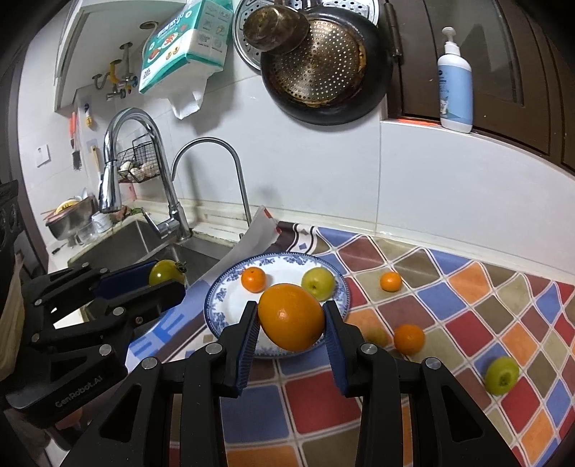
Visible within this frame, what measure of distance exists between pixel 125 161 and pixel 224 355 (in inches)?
31.30

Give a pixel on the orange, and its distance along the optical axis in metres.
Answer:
(291, 316), 0.100 metres

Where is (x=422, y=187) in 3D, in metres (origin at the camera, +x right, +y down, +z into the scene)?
(0.217, -0.098, 0.310)

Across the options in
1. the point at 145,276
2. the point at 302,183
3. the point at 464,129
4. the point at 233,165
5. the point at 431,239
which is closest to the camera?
the point at 145,276

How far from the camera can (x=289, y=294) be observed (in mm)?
108

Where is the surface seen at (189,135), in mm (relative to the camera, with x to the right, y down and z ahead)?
(-276, -304, 507)

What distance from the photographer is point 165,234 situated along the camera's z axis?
519 millimetres

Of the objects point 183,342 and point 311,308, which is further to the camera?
point 183,342

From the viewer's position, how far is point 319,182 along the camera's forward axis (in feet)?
1.328

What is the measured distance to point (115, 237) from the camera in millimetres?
677

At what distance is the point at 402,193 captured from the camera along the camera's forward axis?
1.097 feet

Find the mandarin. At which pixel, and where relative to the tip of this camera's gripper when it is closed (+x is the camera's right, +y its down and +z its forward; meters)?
(253, 279), offset (-0.057, 0.013, 0.206)

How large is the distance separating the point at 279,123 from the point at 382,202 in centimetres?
24.1

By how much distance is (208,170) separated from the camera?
1.762 feet

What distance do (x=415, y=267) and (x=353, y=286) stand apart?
12.2 cm

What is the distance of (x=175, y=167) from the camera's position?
31.6cm

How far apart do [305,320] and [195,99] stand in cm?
48.4

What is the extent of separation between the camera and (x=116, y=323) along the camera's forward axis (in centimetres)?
8.0
